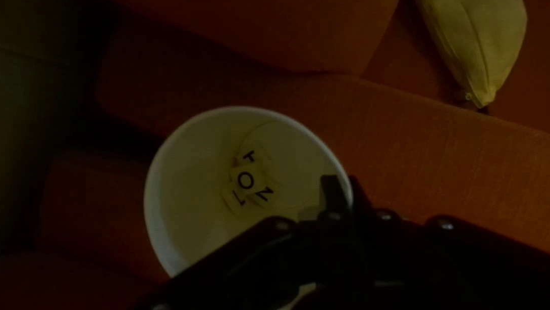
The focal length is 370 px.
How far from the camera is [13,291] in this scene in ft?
0.774

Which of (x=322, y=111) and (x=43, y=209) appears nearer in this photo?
(x=322, y=111)

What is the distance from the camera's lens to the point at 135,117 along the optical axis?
11.24 inches

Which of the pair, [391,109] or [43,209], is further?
[43,209]

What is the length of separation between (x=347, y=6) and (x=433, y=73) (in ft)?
0.807

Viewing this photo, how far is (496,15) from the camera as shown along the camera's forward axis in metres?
0.366

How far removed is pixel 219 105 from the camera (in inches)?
10.52

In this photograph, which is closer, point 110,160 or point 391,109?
point 391,109

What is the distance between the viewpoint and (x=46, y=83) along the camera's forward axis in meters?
0.309

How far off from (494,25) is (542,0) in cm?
8.5

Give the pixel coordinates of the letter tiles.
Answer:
(246, 179)

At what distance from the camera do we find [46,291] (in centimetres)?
24.3

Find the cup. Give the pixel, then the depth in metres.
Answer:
(188, 187), 0.186 metres

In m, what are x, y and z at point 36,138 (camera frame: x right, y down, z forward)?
(-0.204, -0.014, 0.316)

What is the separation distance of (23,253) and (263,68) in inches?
9.17

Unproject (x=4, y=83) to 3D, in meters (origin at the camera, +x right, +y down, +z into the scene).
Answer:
(-0.196, -0.052, 0.268)

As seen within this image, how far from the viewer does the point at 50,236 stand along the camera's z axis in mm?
295

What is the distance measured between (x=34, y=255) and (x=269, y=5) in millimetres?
258

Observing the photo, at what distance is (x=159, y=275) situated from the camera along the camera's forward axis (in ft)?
0.920
